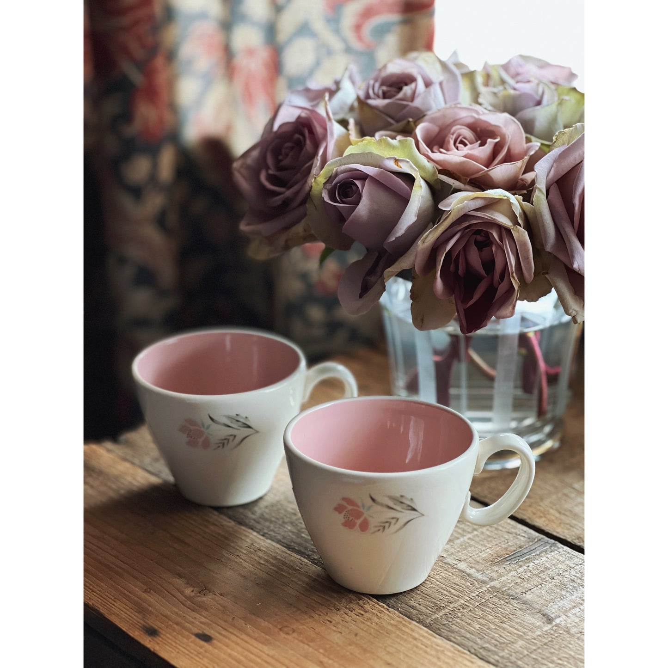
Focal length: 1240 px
the rose seen at <564, 217> span: 8.8 centimeters
the rose seen at <564, 217> depth (from camera): 57.0 centimeters
max dimension of the cup rim seen at <381, 473>: 8.9 centimeters
closest between the clear glass vase seen at <489, 368> and the white teacup with pink interior seen at <391, 485>: the white teacup with pink interior
est. distance the cup rim seen at <381, 473> to the clear glass vase seen at <489, 368>: 14.2 centimeters
